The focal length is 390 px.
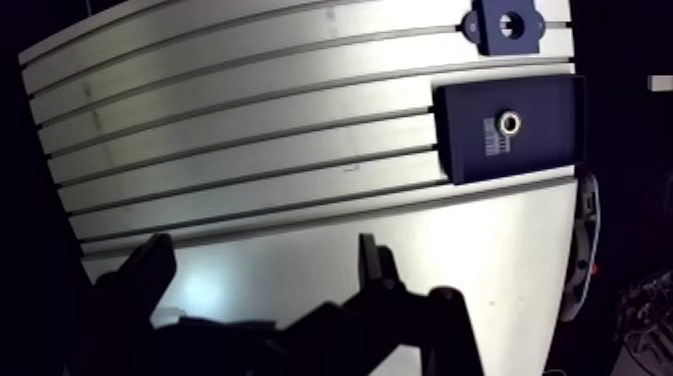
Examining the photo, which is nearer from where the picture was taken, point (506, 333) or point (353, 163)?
point (353, 163)

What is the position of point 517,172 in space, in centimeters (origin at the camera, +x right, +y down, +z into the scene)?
(25.1, -3.5, 47.9)

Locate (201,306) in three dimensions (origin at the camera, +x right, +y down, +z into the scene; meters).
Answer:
(-0.205, 0.170, 0.562)

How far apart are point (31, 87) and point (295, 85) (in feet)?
1.355

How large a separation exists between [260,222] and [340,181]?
122mm

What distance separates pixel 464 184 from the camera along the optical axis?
0.471 m

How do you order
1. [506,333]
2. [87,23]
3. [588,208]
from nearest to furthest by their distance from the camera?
[87,23]
[588,208]
[506,333]

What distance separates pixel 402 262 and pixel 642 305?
2.091 meters

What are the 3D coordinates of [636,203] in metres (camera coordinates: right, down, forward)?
(1.610, 0.028, 1.564)

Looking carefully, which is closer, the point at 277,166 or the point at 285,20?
the point at 285,20

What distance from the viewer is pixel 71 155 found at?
1.556ft

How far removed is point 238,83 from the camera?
17.55 inches

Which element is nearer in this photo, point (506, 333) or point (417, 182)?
point (417, 182)

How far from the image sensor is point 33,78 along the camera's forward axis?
425mm

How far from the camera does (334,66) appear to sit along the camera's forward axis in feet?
1.444

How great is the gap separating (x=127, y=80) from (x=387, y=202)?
38.6cm

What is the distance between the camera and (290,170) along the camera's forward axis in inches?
19.47

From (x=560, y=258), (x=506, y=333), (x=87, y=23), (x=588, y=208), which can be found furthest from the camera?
(x=506, y=333)

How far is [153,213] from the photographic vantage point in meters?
0.511

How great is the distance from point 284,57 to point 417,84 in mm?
164

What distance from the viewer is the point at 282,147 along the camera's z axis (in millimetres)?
479

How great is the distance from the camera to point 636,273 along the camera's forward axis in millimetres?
1737

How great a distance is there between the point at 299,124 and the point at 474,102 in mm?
222
